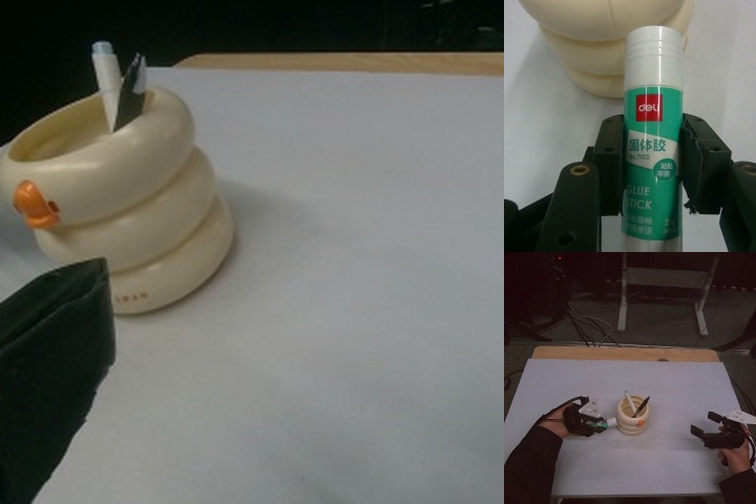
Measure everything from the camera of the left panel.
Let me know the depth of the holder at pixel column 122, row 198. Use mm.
212 millimetres.

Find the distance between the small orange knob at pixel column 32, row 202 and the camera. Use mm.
205 millimetres.

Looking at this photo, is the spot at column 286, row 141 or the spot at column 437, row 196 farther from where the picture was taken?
The spot at column 286, row 141.

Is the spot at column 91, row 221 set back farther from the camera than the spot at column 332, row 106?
No.

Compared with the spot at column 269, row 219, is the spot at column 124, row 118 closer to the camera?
Yes.

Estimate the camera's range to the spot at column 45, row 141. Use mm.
264 millimetres.

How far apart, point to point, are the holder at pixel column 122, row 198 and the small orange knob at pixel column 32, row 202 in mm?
37 millimetres.

